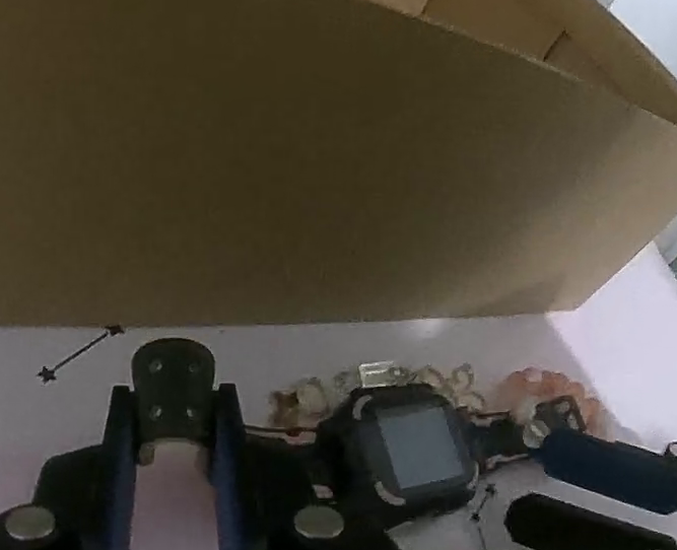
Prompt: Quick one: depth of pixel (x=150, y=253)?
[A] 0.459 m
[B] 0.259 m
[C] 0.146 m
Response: C

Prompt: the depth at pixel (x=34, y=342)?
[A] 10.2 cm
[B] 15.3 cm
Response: B

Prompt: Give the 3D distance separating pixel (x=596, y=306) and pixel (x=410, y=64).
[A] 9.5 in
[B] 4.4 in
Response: A

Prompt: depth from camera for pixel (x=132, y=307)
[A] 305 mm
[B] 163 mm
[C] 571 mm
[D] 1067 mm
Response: B

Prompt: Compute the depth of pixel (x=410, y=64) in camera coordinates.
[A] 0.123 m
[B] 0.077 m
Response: A

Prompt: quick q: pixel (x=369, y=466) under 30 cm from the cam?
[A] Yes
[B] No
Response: A

